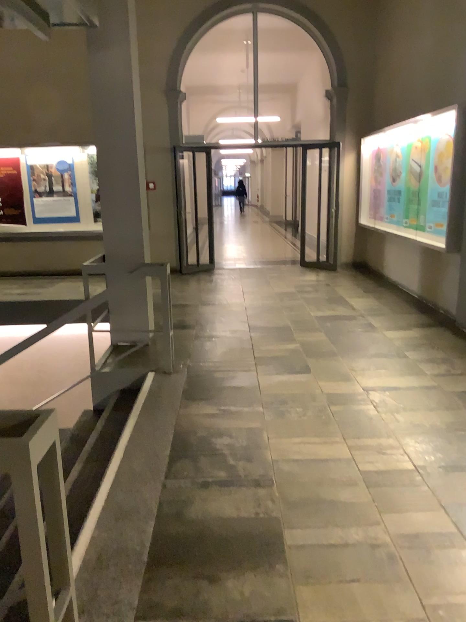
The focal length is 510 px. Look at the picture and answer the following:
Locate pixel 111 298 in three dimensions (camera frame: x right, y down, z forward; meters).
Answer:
(-1.04, -0.05, 4.43)

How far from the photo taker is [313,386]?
12.6 ft

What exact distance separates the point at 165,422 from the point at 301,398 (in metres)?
0.98

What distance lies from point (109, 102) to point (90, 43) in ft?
1.66

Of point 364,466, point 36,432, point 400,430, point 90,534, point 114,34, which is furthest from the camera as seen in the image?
point 114,34

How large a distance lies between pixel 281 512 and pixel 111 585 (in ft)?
2.68

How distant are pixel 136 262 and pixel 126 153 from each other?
979 millimetres

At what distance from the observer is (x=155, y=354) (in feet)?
15.1

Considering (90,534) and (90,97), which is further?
(90,97)

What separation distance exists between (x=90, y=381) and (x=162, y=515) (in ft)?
7.14

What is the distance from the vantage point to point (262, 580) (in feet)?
6.51

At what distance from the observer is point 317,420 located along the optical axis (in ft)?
10.8

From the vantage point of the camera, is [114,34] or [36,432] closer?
[36,432]

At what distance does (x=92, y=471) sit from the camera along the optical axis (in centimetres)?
305

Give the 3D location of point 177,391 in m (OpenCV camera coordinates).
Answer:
(-0.41, 0.65, 3.82)

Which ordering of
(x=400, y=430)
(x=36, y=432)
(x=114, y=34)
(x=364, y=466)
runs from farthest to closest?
1. (x=114, y=34)
2. (x=400, y=430)
3. (x=364, y=466)
4. (x=36, y=432)

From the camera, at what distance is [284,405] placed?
11.6 ft

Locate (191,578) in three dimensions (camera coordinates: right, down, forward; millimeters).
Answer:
(-157, 1065, 2002)

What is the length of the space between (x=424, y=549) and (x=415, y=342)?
284cm

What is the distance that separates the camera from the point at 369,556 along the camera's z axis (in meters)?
2.10

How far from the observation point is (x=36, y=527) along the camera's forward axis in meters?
1.36

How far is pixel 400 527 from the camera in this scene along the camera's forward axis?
227 cm

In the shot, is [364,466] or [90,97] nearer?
[364,466]
